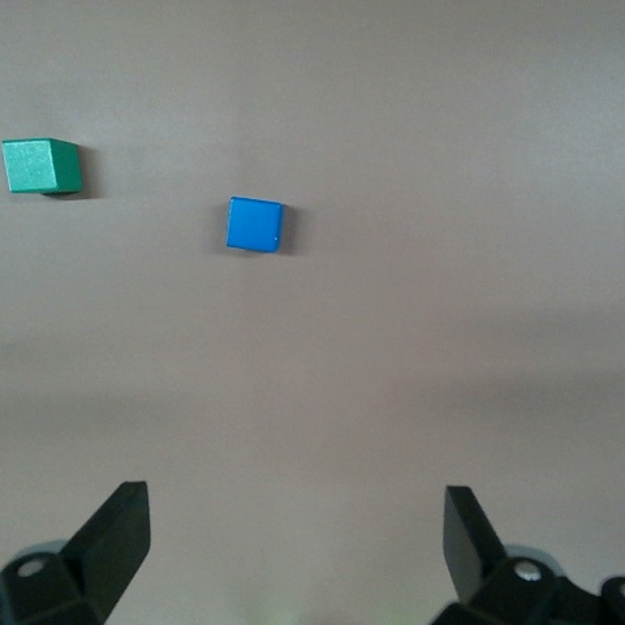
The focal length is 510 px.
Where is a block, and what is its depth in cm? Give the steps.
Position in the image: (41, 166)
Endpoints: (42, 138), (42, 192)
Apparent size = 192 − 138 = 54 px
Real size ≈ 5.1 cm
Distance = focal length × real size / apparent size = 510 × 5.1 / 54 = 48.2 cm
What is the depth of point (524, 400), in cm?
58.2
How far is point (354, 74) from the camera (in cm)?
51.6
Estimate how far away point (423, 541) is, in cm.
61.9
